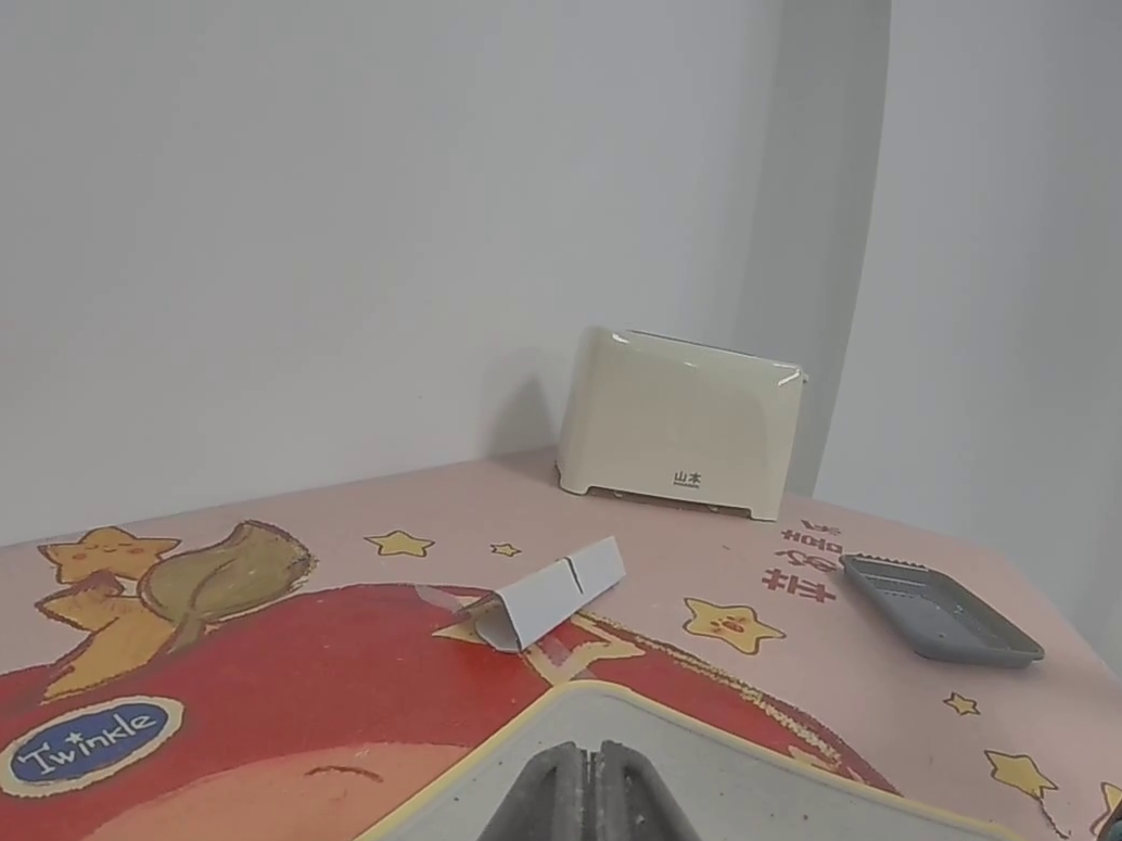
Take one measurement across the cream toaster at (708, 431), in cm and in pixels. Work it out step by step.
True size ~ 23.2 cm
Edge pixels: (567, 404), (792, 448)
Apparent size = sqrt((792 - 567)**2 + (448 - 404)**2) = 229 px
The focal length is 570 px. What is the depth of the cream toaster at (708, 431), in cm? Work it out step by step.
Depth = focal length * true size / apparent size = 570 * 23.2 / 229 = 57.7 cm
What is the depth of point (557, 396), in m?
0.701
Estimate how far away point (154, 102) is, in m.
0.228
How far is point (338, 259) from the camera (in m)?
0.377
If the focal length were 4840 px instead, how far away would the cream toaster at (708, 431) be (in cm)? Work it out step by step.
Depth = focal length * true size / apparent size = 4840 * 23.2 / 229 = 490.3 cm
